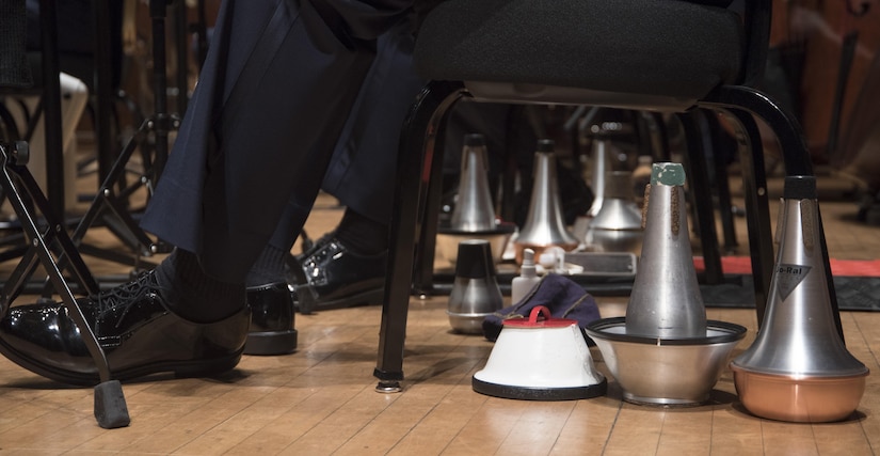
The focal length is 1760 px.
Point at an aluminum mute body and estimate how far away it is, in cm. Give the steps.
Location: (667, 264)
Edge pixels: (665, 163), (667, 336)
Apparent size = √((667 − 665)² + (336 − 163)²) = 173 px
Physical size ≈ 19.7 cm
Distance = focal length × physical size / apparent size = 1760 × 19.7 / 173 = 200.4 cm
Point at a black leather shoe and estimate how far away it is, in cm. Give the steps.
Location: (337, 277)
Edge pixels: (290, 281), (384, 272)
Apparent size = √((384 − 290)² + (281 − 272)²) = 94 px
Physical size ≈ 15.2 cm
Distance = focal length × physical size / apparent size = 1760 × 15.2 / 94 = 284.6 cm
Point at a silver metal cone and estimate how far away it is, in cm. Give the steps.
Location: (799, 328)
Edge pixels: (799, 176), (799, 420)
Apparent size = 420 − 176 = 244 px
Physical size ≈ 26.6 cm
Distance = focal length × physical size / apparent size = 1760 × 26.6 / 244 = 191.9 cm
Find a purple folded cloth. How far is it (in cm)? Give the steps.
Location: (553, 300)
Edge pixels: (483, 319), (591, 296)
Apparent size = √((591 − 483)² + (319 − 296)²) = 110 px
Physical size ≈ 15.0 cm
Distance = focal length × physical size / apparent size = 1760 × 15.0 / 110 = 240.0 cm
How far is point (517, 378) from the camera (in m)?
2.064
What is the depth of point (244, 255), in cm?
206.0
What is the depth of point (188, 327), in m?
2.148
